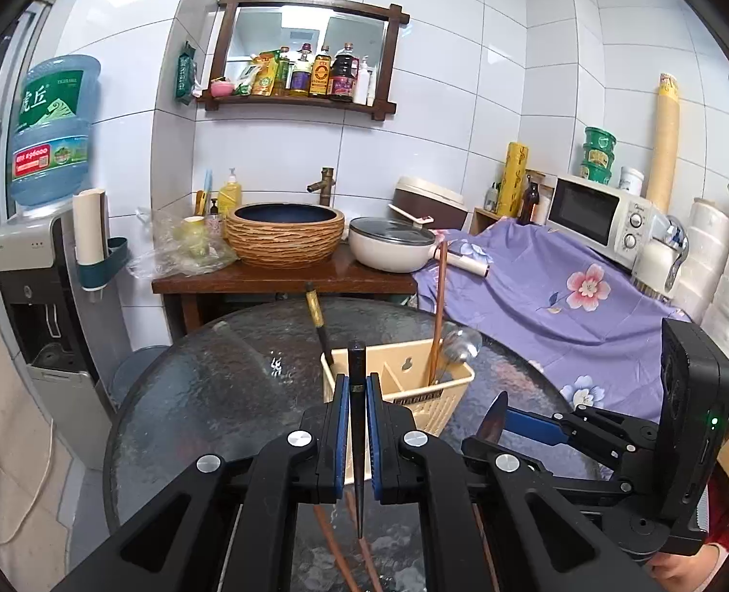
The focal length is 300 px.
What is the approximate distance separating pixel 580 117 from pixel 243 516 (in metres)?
1.522

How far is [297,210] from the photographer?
3.520 ft

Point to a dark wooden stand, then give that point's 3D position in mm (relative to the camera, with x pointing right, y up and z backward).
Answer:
(283, 282), at (-223, 36, -791)

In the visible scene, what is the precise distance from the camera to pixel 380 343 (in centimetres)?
58.9

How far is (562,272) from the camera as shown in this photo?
2.829ft

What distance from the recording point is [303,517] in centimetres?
25.3

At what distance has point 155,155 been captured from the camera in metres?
0.606

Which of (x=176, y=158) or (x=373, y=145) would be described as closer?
(x=176, y=158)

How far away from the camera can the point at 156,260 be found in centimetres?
69.1

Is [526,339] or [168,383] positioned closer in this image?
[168,383]

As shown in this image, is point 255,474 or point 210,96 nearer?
point 255,474

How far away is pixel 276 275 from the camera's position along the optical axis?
0.806m

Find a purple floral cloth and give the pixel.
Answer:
(553, 290)

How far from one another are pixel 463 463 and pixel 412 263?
851 millimetres

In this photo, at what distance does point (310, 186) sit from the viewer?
996 millimetres

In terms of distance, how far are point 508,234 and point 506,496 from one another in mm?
1246

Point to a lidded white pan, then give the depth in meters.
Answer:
[391,244], 0.846 meters

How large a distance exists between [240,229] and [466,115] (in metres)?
1.113

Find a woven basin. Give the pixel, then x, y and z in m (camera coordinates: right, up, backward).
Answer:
[285, 234], at (-0.212, 0.166, -0.767)

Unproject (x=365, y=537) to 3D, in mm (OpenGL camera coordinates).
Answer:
(3, -259, -240)

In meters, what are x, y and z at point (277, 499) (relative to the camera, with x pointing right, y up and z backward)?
(-0.020, -0.047, -0.054)
